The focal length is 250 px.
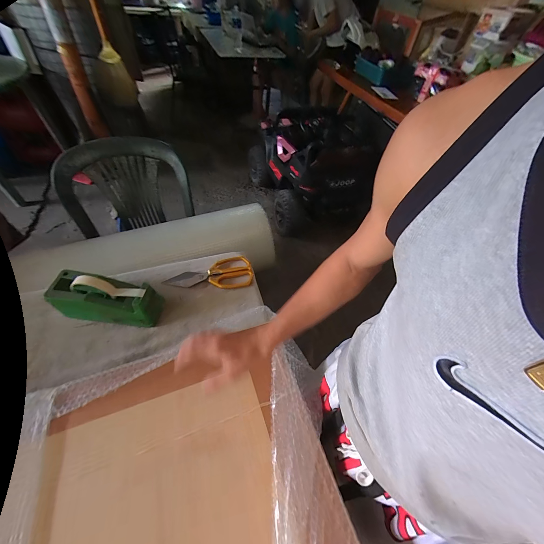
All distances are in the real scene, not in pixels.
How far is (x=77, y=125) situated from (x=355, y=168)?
2.151 metres

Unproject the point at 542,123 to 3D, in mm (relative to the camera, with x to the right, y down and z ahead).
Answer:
(132, -73, 121)

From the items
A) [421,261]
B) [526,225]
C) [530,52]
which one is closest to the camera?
[526,225]

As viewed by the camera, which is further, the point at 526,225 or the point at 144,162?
the point at 144,162

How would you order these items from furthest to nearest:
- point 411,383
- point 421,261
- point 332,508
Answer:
point 332,508 > point 411,383 > point 421,261

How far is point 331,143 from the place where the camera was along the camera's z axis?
1418 mm

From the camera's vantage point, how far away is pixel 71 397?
0.448m

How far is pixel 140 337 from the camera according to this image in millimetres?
556

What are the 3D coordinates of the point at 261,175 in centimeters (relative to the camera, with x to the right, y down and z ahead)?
(-9.6, -85.3, 218.9)

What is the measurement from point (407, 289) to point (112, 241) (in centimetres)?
98.0

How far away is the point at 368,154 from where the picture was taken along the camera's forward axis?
58.06 inches

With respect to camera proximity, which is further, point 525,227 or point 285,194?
point 285,194

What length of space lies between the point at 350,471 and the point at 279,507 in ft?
0.406

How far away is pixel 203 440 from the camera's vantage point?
0.425 meters

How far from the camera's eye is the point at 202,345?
1.320ft

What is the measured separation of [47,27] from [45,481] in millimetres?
2354

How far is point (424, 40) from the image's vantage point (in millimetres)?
1801

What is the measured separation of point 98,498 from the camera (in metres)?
0.372

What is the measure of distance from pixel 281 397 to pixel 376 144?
1.510 meters

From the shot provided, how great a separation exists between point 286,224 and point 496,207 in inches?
61.91

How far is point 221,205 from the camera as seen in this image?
6.891 ft

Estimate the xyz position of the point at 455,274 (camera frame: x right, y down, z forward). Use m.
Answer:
(0.119, 0.002, 0.161)

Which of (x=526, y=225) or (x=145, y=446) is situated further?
(x=145, y=446)
